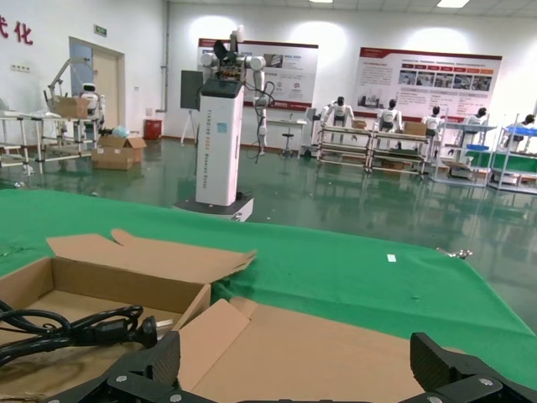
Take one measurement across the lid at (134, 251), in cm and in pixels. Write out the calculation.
Physical size ≈ 32.6 cm
Edges: (48, 238), (242, 269)
Size in pixels = √((242 − 48)² + (269 − 238)²) = 196 px
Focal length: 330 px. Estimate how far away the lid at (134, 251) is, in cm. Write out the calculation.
Distance = focal length × physical size / size in pixels = 330 × 32.6 / 196 = 54.9 cm
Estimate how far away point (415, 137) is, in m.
5.683
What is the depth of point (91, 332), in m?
0.363
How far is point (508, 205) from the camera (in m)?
4.541
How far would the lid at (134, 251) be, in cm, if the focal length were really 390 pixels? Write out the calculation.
Distance = focal length × physical size / size in pixels = 390 × 32.6 / 196 = 64.9 cm
